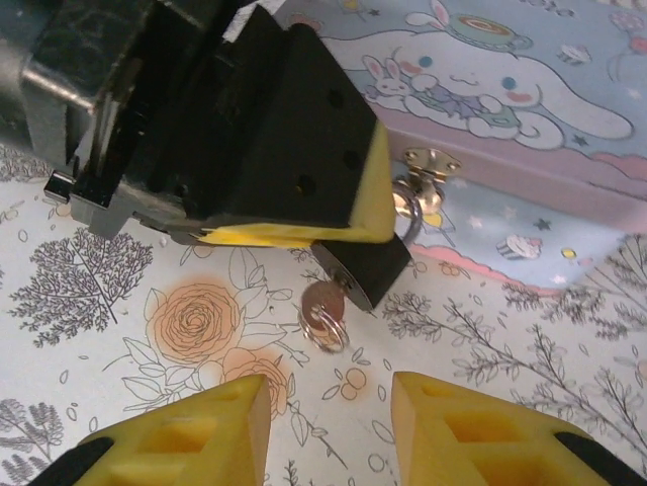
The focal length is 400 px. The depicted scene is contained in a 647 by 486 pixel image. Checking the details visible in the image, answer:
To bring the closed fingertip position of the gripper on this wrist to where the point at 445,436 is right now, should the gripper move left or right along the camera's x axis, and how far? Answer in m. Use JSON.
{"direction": "right", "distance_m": 0.018}

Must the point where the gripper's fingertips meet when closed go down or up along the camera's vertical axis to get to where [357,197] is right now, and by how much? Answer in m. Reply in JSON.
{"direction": "up", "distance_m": 0.048}

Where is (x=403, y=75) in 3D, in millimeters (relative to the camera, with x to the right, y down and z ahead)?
(31, -67, 158)

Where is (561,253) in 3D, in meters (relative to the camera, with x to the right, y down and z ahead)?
(0.097, 0.005, 0.162)

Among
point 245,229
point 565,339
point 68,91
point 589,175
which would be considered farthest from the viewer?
point 565,339

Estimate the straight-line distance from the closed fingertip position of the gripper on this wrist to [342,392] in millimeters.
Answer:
75

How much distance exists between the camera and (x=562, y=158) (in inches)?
5.38

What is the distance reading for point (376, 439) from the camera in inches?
6.06

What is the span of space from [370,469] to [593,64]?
18.9 cm

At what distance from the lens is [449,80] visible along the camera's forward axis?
15.7 centimetres

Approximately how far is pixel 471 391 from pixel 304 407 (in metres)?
0.096

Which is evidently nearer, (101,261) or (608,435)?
(608,435)

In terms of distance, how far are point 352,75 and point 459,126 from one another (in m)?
0.047

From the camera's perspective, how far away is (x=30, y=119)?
61mm

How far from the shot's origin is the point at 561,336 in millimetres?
180

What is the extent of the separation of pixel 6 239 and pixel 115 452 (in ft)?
0.610

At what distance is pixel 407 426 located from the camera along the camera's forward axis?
79mm

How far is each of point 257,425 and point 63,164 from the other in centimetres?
6.5

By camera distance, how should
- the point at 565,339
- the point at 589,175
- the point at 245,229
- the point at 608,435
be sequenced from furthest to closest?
1. the point at 565,339
2. the point at 608,435
3. the point at 589,175
4. the point at 245,229

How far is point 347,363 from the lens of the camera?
0.170m

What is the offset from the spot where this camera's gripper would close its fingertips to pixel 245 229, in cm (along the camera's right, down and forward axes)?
(-2.2, -3.9, 0.6)

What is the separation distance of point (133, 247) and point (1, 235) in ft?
0.222

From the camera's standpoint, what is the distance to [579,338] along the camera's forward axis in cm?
18.0

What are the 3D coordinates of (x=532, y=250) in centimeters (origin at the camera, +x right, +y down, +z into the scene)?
(8.7, 0.3, 16.6)

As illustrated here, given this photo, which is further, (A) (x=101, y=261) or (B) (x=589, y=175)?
(A) (x=101, y=261)

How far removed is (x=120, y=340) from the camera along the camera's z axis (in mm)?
170

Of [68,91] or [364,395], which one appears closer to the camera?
[68,91]
